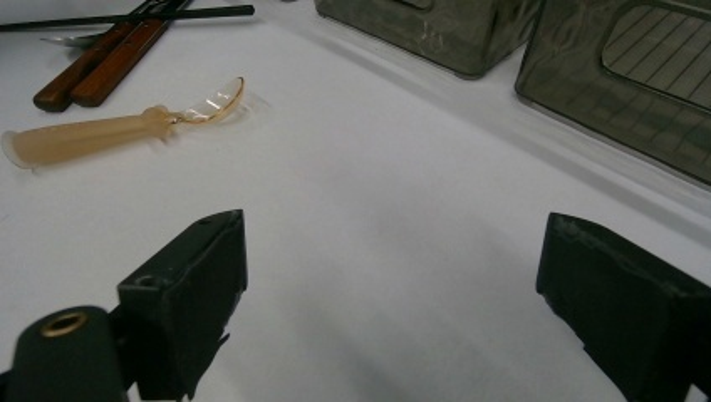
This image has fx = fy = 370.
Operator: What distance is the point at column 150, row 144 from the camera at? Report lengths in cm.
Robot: Approximately 20.6cm.
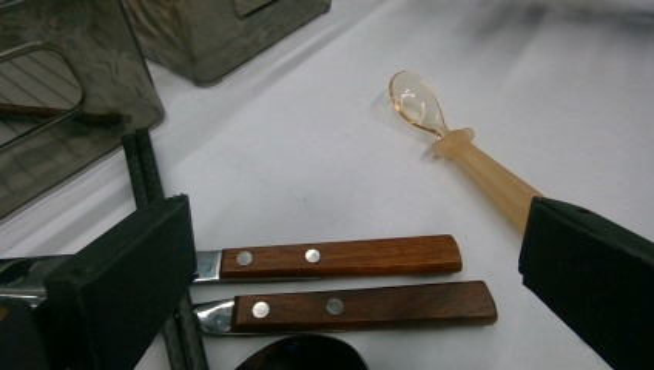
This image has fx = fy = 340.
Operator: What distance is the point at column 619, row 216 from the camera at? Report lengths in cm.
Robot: Approximately 16.8cm.
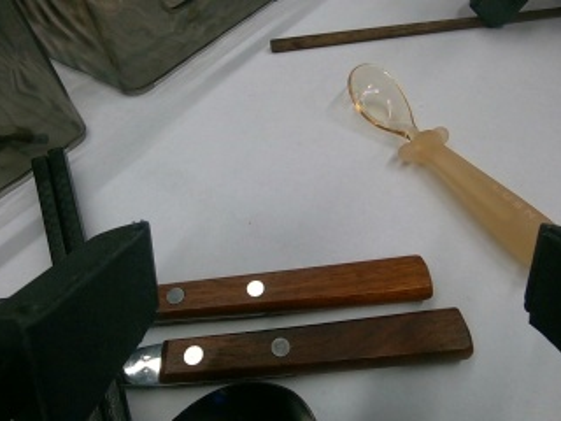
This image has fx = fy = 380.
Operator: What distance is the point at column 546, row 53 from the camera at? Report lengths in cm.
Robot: Approximately 23.2cm.
